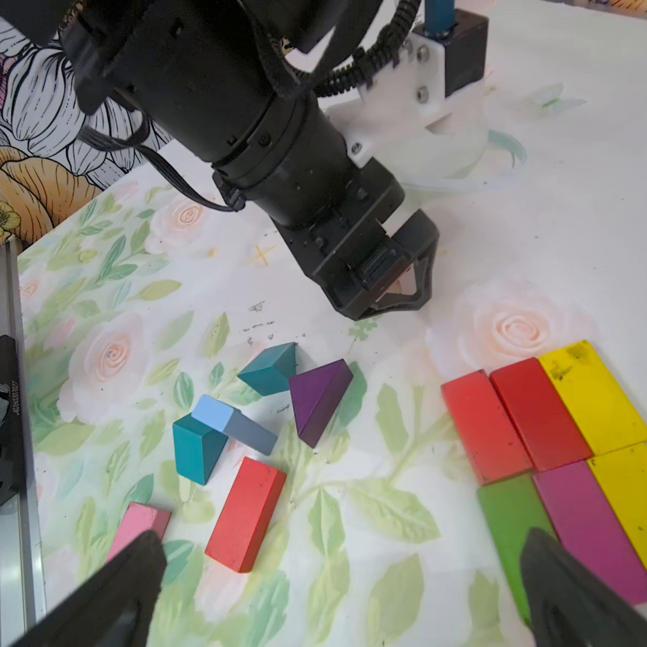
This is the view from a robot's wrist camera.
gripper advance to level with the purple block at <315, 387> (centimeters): 14.4
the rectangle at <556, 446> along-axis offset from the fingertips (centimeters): 9.3
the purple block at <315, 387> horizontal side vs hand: left
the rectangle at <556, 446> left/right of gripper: right
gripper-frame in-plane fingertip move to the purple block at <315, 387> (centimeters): left 1.9; down 5.0
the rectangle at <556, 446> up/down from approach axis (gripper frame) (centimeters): down 5.2
